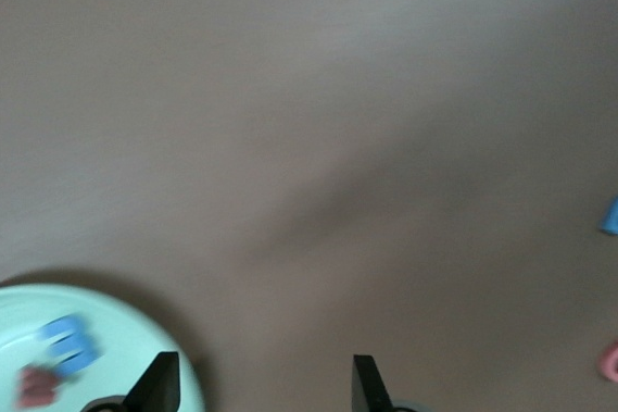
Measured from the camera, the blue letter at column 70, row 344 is 28 cm away.
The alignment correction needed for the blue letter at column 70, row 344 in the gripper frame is 14 cm left and 3 cm down.
